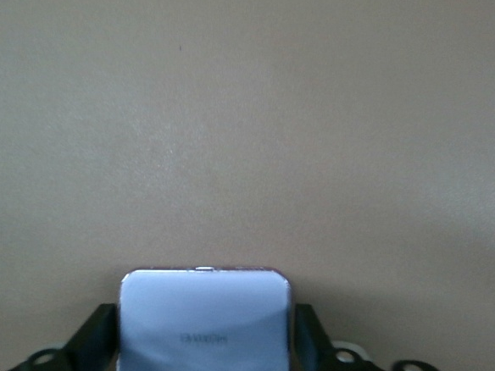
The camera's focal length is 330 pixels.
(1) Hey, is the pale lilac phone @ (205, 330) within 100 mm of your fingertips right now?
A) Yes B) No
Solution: A) Yes
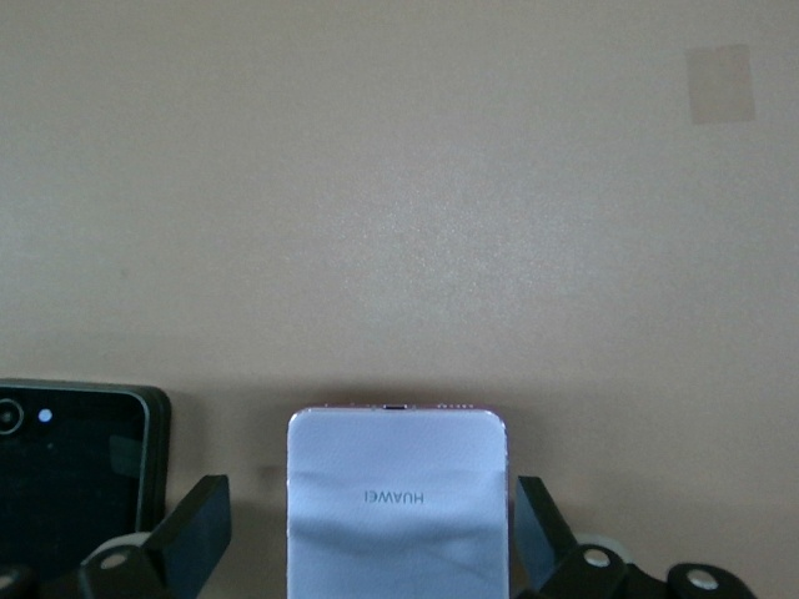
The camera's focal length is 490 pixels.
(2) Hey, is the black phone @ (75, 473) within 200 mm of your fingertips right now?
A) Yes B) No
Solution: A) Yes
